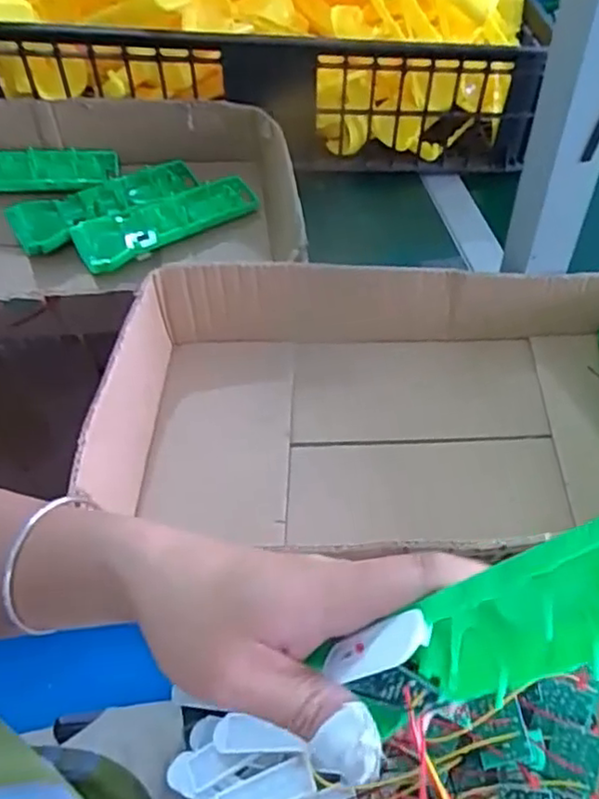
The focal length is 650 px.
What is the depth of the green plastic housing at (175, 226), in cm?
59.0
